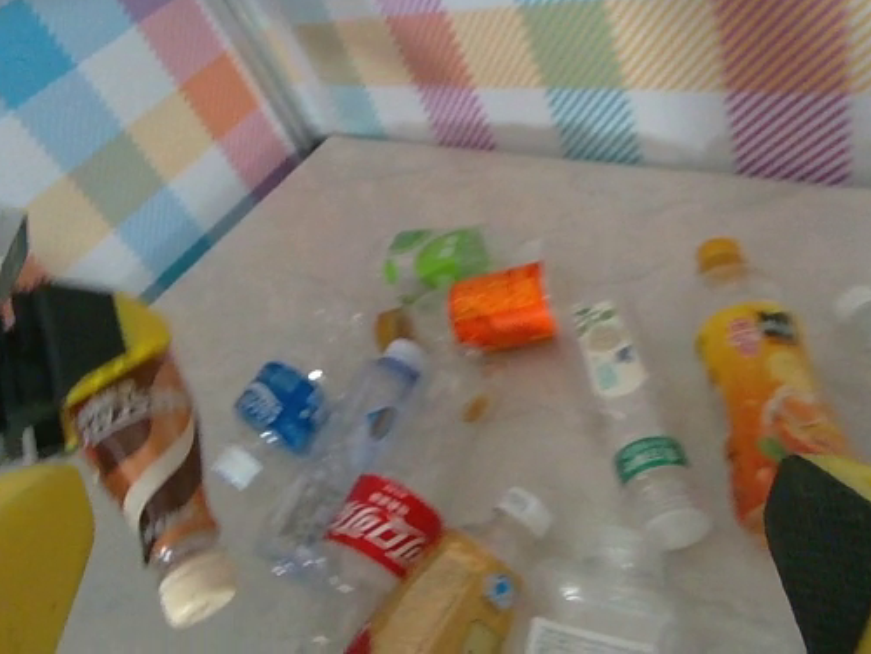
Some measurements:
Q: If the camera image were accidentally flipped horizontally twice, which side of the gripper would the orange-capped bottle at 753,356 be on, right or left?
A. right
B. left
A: A
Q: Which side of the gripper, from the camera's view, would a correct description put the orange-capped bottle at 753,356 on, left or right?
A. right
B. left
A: A
